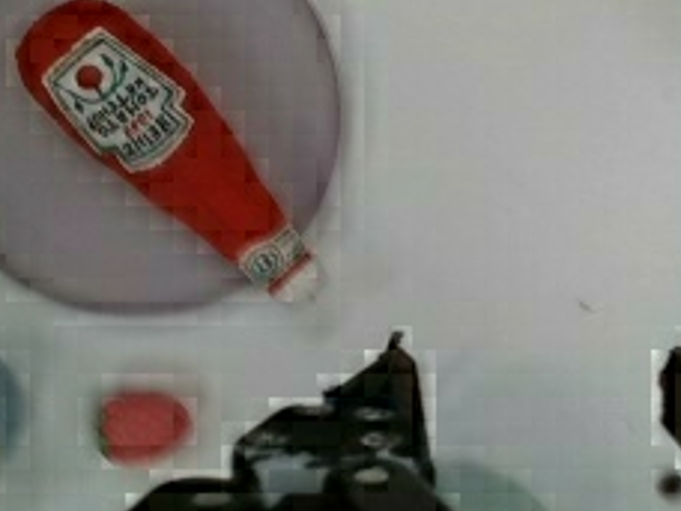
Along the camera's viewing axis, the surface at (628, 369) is five hundred fifty-four millimetres out.
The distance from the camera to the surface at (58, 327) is five hundred sixty-five millimetres.
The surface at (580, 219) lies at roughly five hundred fifty-six millimetres from the camera.
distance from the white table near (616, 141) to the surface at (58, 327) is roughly three hundred fifty-six millimetres
